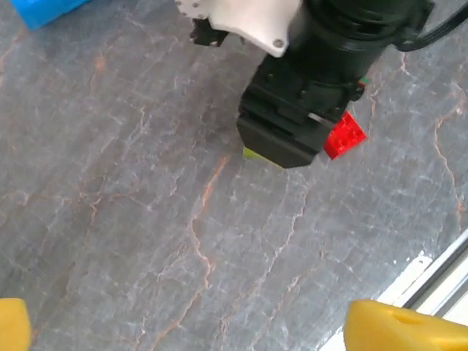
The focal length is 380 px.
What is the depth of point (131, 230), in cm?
35.0
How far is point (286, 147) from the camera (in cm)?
26.0
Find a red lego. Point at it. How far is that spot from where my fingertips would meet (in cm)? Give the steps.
Where the fingertips would meet: pixel (185, 316), depth ≈ 9.4 cm
Red lego: pixel (346, 135), depth ≈ 34.3 cm
Ahead = object depth − fingertip depth = 34.3 − 9.4 = 24.9 cm
Right of the fingertips ≈ 14.9 cm
Down from the fingertips ≈ -7.3 cm
Distance = √(ahead² + right² + down²) = √(24.9² + 14.9² + (-7.3)²) = 29.9 cm
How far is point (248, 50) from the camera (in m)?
0.393
